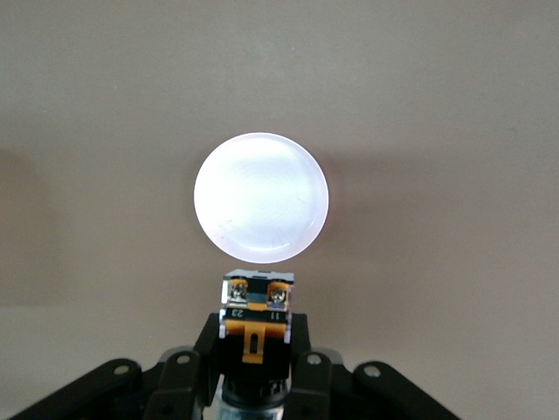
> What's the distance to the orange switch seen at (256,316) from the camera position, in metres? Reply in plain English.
The camera sees the orange switch seen at (256,316) at a depth of 0.134 metres.
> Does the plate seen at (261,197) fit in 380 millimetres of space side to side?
Yes
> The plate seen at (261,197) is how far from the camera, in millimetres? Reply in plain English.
The plate seen at (261,197) has a depth from the camera of 477 millimetres.
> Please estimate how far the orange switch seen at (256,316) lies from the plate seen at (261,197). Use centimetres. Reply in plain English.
Measured point to point, the orange switch seen at (256,316) and the plate seen at (261,197) are 34.8 centimetres apart.
